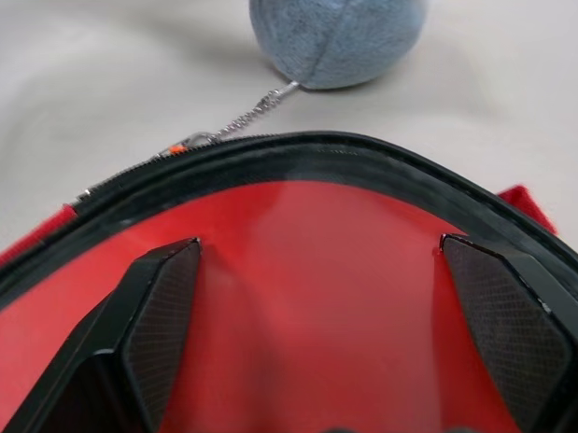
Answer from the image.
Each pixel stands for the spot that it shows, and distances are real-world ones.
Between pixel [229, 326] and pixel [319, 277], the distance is 0.028 m.
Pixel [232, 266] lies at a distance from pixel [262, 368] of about 0.029 m.
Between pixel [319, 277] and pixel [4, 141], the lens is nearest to pixel [319, 277].
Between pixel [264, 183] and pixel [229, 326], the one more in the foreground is pixel [229, 326].
